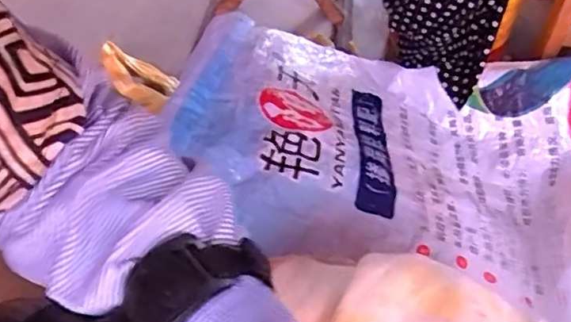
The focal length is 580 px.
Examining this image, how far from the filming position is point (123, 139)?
0.287m

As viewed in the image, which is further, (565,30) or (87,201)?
(565,30)

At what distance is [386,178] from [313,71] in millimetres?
246

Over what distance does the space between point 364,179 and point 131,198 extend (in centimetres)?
40.5

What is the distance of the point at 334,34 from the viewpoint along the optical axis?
107.8 cm

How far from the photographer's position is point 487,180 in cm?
79.0

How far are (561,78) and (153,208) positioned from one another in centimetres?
66.9

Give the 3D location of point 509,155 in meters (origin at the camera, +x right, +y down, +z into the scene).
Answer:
(0.322, -0.008, 0.800)

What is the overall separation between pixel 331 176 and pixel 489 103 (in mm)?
323

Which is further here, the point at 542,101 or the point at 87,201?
the point at 542,101

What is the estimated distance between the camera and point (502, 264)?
0.652 meters

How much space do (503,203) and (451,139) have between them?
0.126 metres

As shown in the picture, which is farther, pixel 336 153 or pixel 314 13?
pixel 314 13

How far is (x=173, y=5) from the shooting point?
4.260ft

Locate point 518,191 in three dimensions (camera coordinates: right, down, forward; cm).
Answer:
(32.5, 4.3, 77.7)

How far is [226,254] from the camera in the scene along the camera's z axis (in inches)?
9.95

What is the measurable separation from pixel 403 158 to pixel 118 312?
52.6cm

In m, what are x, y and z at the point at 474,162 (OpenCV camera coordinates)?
(0.271, 0.002, 0.804)

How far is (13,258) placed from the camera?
0.292 meters

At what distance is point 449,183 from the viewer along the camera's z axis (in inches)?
29.41

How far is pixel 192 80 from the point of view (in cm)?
65.8

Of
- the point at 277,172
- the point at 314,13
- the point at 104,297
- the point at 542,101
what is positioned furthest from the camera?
the point at 314,13

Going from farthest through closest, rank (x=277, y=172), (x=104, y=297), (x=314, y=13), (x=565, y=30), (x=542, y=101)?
(x=314, y=13) > (x=565, y=30) > (x=542, y=101) > (x=277, y=172) > (x=104, y=297)
